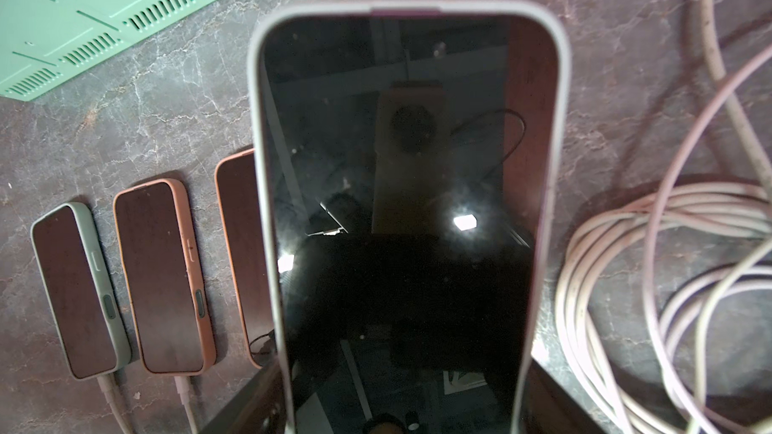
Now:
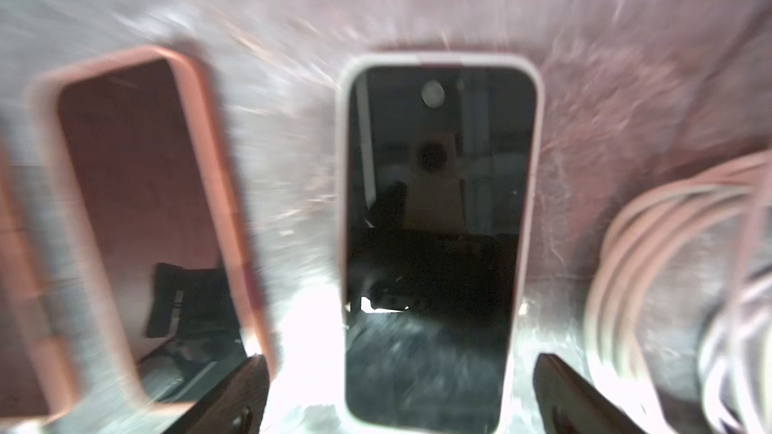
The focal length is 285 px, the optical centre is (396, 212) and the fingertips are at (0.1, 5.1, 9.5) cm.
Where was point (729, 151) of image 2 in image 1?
[650, 188]
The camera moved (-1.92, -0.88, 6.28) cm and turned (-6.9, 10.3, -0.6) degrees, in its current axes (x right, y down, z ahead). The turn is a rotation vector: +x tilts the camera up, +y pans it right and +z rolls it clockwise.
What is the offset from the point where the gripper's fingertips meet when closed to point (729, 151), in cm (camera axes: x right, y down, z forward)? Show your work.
In image 1: (650, 188)
Lens distortion: small
Corrected for the turn = (650, 188) rotated by (6.9, -10.3, 0.6) degrees = (573, 160)
Shift in x = 573 - 729 = -156 px
Pixels from centre = 573 - 396 = 177 px
Depth = (focal length · move right - pixels from centre · move ahead) / shift = (285 · (-1.92) - 177 · 6.28) / (-156) = (-547.2 - 1111.56) / (-156) = -1658.76 / (-156) = 10.6 cm
Right of the camera ≈ 12.5 cm
Down from the camera ≈ -2.1 cm
Offset = (right, down, depth) - fingertips = (12.5, -2.1, 10.6) - (0.1, 5.1, 9.5) = (12.4, -7.2, 1.1) cm
Between the fingers? no
